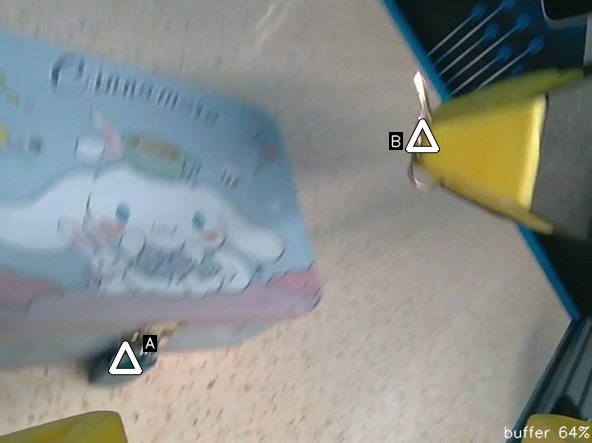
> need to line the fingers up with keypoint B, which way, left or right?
Should be right.
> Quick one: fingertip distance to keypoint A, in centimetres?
15 cm.
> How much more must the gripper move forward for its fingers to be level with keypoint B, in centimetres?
10 cm or so.
